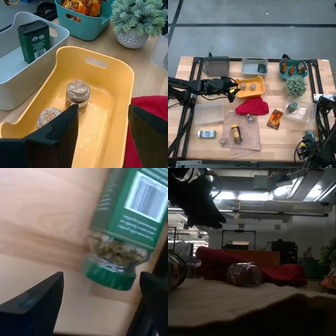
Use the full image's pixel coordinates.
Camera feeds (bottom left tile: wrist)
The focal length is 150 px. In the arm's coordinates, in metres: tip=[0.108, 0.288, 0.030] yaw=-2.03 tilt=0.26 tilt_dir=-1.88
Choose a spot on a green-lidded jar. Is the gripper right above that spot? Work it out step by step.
Green-lidded jar: pixel (132, 219)
Where the gripper would land: (104, 276)
Gap right in the image: about 0.015 m
Gap up in the image: about 0.041 m
Image right, in the arm's axes = (cos(yaw), sin(yaw)) = (cos(-2.03), sin(-2.03)) = (-0.443, -0.896)
Image up, in the arm's axes = (-sin(yaw), cos(yaw)) = (0.896, -0.443)
Move = gap right * image right + gap up * image up = 0.015 * (-0.443, -0.896) + 0.041 * (0.896, -0.443) = (0.030, -0.032) m
Goal = tip + move = (0.108, 0.288) + (0.030, -0.032) = (0.138, 0.256) m
Length of the move = sqrt(0.030^2 + (-0.032)^2) = 0.044 m
Lined up (within 0.02 m)? 0.044 >= 0.02, so no
